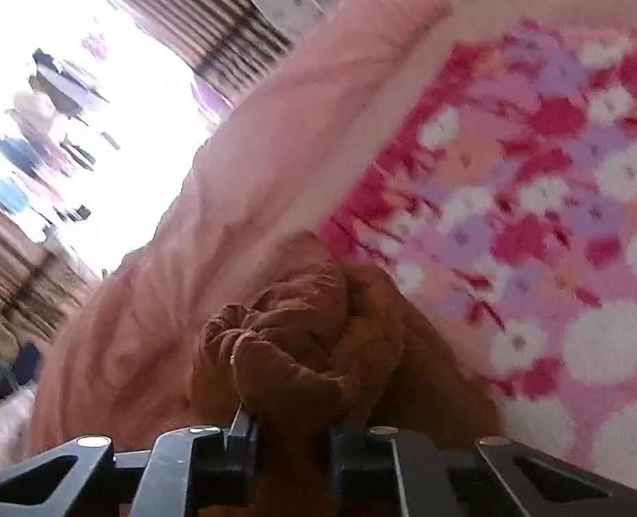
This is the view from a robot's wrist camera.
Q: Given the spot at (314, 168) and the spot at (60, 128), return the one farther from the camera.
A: spot at (60, 128)
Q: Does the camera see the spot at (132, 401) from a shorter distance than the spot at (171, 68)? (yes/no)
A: yes
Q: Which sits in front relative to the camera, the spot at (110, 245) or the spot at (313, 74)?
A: spot at (313, 74)
